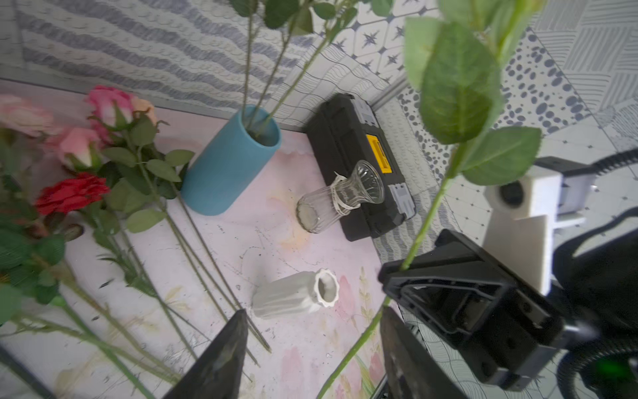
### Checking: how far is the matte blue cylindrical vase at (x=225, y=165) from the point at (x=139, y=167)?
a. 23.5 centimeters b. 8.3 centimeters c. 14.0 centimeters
c

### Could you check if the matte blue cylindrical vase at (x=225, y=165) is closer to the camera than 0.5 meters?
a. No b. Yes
b

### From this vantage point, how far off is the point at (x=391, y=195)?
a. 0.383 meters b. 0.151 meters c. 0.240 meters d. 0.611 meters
d

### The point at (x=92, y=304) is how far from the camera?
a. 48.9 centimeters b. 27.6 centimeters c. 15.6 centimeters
b

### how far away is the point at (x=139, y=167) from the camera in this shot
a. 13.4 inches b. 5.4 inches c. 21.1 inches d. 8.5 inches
a

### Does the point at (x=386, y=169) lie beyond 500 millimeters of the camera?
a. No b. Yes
b

